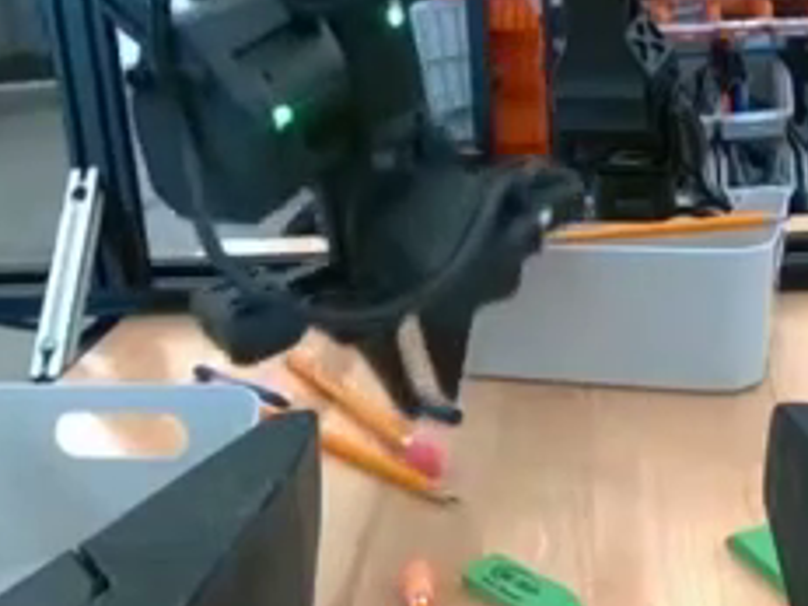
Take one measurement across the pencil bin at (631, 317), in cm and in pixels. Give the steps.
Physical size ≈ 7.7 cm
Edge pixels: (624, 243), (624, 383)
Size in pixels = 383 - 243 = 140 px
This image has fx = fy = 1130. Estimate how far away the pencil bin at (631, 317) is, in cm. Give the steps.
Depth = focal length × physical size / size in pixels = 1130 × 7.7 / 140 = 62.1 cm
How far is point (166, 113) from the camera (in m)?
0.405
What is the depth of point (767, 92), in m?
2.261
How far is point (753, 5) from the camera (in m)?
2.199
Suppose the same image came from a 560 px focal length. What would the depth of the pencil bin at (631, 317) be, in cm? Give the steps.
Depth = focal length × physical size / size in pixels = 560 × 7.7 / 140 = 30.8 cm
